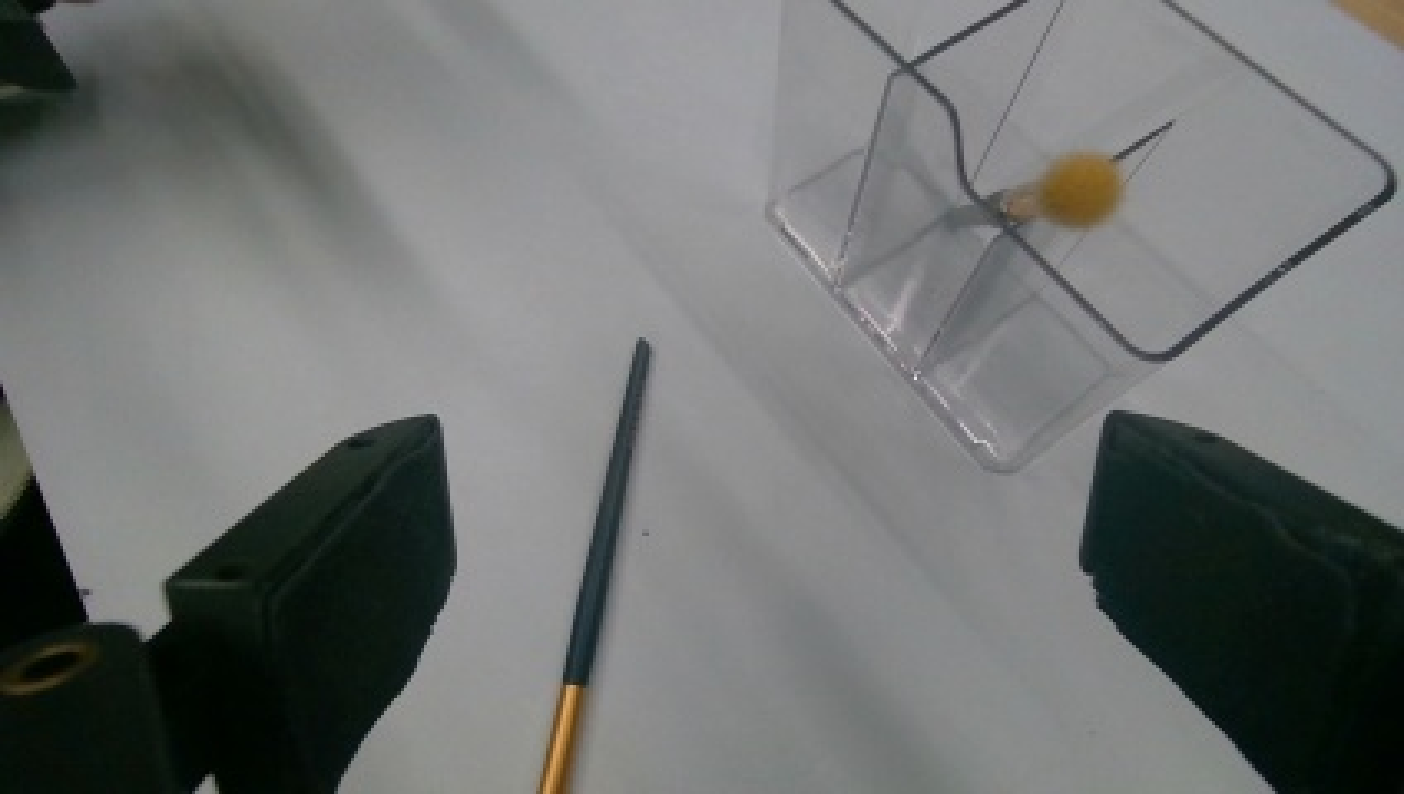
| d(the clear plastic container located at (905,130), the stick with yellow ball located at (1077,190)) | 7.0 centimetres |
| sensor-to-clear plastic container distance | 16.8 centimetres |
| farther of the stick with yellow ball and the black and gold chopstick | the black and gold chopstick |
